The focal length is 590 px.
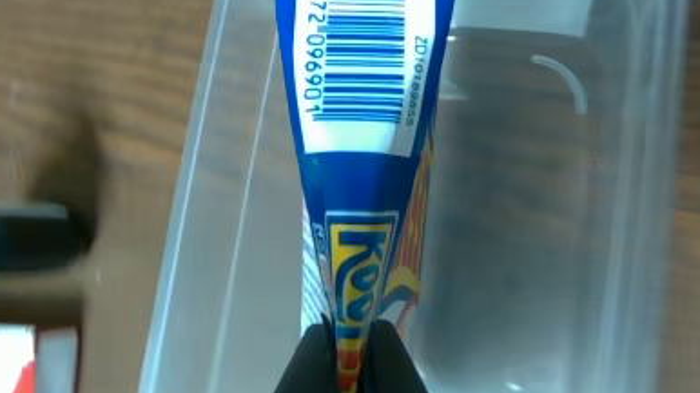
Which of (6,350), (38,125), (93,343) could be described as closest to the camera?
(6,350)

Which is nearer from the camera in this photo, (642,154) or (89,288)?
(642,154)

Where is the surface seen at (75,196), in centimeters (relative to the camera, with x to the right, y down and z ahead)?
(-14.7, 0.0, 31.4)

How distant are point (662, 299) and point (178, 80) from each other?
24.2 centimetres

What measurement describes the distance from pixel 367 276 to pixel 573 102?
188 mm

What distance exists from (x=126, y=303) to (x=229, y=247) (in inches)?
2.51

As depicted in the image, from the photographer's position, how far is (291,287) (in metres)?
0.272

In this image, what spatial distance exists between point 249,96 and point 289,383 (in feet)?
0.740

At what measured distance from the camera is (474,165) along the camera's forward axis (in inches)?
9.86

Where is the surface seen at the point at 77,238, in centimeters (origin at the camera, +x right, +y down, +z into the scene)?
(-13.8, 2.1, 29.8)

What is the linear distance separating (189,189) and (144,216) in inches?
1.14

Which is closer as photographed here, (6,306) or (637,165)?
(637,165)

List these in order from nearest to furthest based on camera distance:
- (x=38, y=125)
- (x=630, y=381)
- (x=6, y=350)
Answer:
(x=630, y=381) < (x=6, y=350) < (x=38, y=125)

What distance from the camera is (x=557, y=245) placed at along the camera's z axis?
0.238 metres

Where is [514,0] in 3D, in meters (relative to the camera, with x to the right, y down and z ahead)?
(0.071, -0.084, 0.248)

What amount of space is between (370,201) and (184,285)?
0.748 feet

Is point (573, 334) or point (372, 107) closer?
point (372, 107)

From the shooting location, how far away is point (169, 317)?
290 millimetres

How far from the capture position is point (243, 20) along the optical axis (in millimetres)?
291

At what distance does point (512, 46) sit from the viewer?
247mm

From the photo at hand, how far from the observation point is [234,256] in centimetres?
28.2

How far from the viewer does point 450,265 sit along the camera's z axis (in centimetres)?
25.0

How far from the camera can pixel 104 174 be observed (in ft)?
1.014
